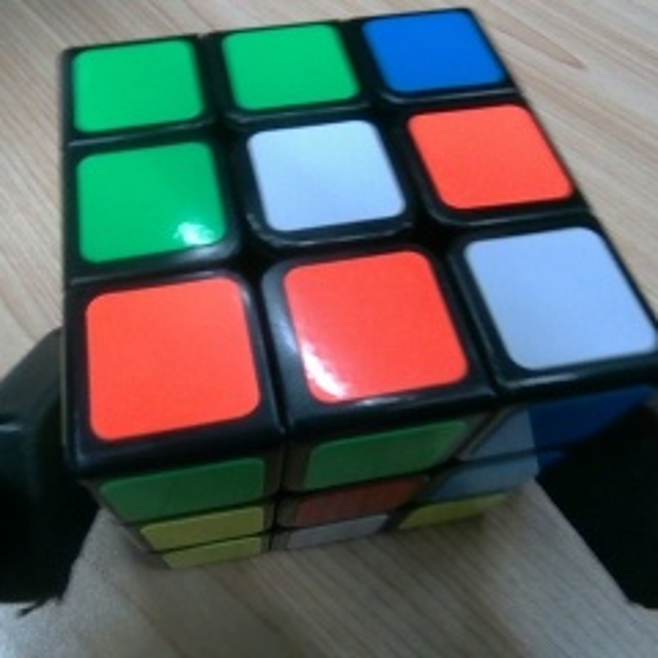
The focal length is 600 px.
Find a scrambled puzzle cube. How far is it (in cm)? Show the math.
Location: (363, 327)
Edges: (66, 314), (616, 254)
Span in pixels = √((616 - 66)² + (314 - 254)²) = 553 px
Real span ≈ 5.1 cm
Distance from the camera = focal length × real span / span in pixels = 600 × 5.1 / 553 = 5.5 cm
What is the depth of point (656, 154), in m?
0.14
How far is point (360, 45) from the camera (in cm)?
6.7
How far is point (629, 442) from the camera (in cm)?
6.7
